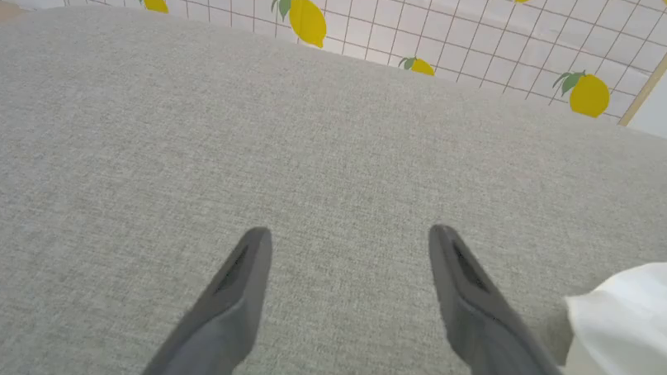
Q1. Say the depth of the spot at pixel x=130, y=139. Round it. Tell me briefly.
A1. Looks like 0.21 m.

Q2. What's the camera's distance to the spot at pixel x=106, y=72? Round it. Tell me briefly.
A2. 0.26 m.

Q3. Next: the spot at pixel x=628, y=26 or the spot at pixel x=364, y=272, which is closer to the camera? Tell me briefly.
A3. the spot at pixel x=364, y=272

